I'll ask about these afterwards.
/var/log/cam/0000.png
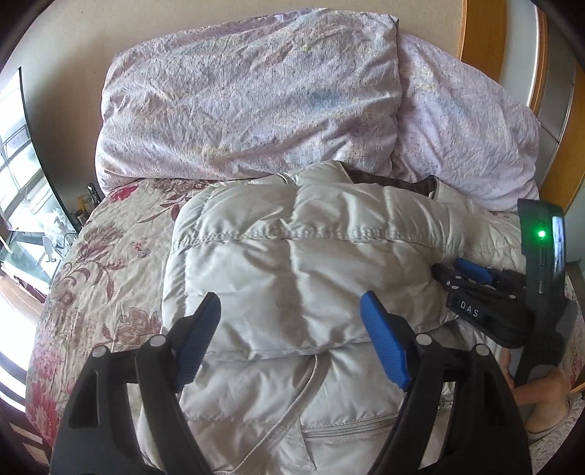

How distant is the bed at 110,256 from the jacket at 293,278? 277 millimetres
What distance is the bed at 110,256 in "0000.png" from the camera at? 248 millimetres
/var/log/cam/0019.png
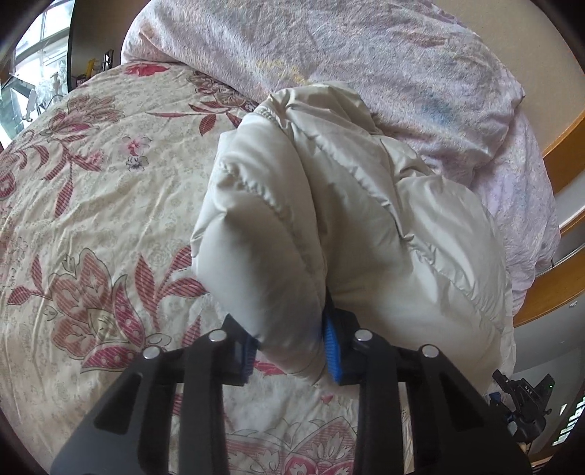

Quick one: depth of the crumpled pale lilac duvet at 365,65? 207 millimetres
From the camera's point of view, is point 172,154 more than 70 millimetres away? Yes
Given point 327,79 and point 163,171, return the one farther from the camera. Point 327,79
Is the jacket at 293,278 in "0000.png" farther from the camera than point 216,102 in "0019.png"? No
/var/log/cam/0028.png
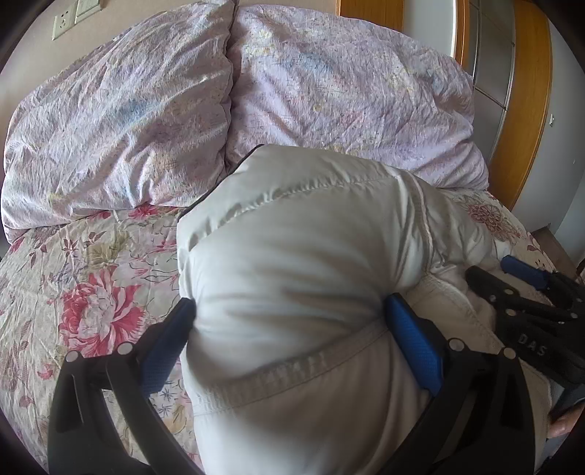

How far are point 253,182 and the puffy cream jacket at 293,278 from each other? 53 millimetres
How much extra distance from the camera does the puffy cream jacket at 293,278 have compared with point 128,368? 38 millimetres
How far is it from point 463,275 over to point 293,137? 259 millimetres
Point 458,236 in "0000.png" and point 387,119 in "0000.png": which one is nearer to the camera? Point 458,236 in "0000.png"
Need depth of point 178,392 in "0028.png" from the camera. 116 millimetres
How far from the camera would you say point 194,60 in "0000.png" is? 268 millimetres
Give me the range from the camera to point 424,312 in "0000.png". 162 millimetres
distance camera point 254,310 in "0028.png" 84 millimetres
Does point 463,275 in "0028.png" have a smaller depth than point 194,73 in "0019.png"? Yes
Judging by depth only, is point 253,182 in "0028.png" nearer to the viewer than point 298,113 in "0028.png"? Yes
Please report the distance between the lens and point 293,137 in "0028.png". 285 millimetres
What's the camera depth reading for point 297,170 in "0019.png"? 114 millimetres
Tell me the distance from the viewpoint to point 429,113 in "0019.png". 224 millimetres
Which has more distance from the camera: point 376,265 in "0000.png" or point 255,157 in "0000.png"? Point 255,157 in "0000.png"
